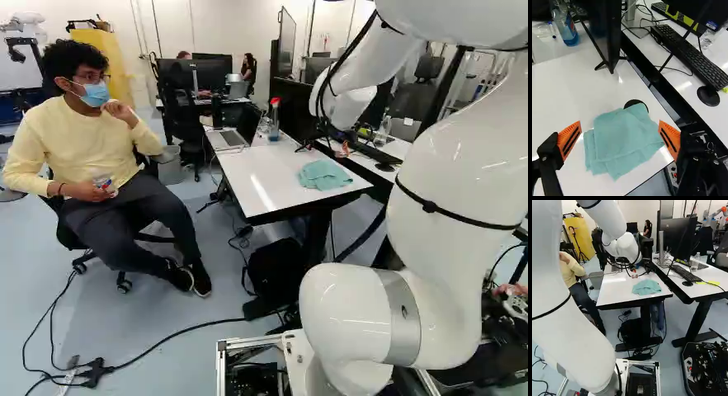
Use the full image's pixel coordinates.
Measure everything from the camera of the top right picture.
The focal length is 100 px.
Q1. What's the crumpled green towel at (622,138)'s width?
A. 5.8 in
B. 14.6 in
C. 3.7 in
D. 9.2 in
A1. D. 9.2 in

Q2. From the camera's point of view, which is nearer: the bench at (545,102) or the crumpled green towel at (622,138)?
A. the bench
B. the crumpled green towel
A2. B. the crumpled green towel

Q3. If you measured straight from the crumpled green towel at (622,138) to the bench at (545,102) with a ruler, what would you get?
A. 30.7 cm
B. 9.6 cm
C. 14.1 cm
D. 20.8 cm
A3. A. 30.7 cm

